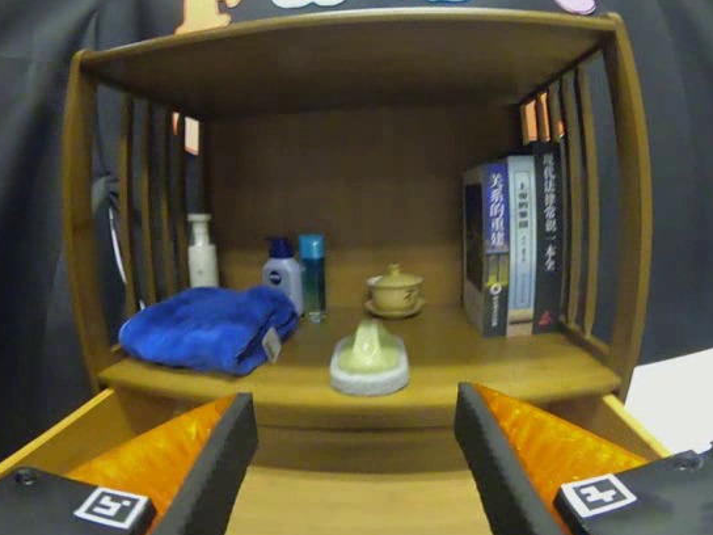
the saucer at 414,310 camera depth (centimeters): 65.5
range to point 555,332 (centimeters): 53.0
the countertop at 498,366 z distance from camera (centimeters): 44.5
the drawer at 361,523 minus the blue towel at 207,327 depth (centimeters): -11.4
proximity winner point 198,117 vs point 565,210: point 565,210
